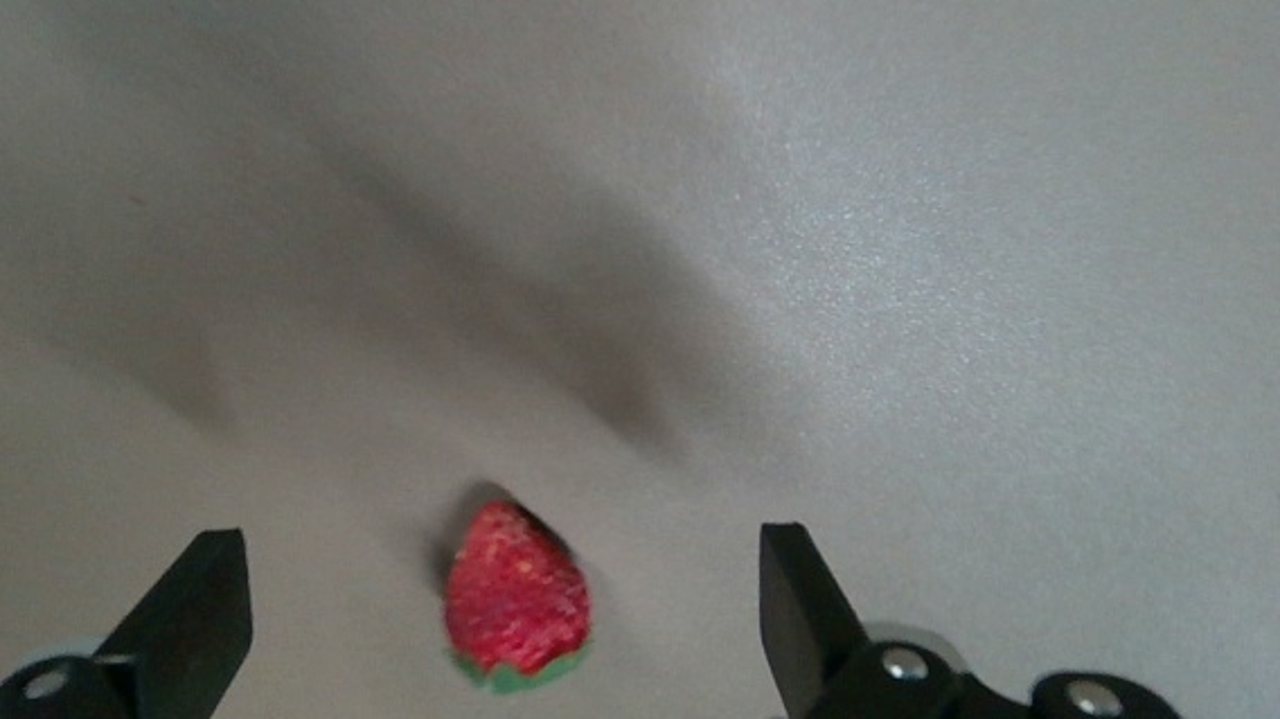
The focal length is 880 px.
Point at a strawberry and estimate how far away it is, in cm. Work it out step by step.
Pixel: (517, 591)
Opposite edges: (459, 550), (573, 665)
Span in pixels = √((573 − 459)² + (665 − 550)²) = 162 px
Physical span ≈ 3.3 cm
Distance from the camera = focal length × physical span / span in pixels = 880 × 3.3 / 162 = 17.9 cm
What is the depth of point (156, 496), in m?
0.197
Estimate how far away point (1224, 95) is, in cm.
17.3
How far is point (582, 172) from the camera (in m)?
0.180
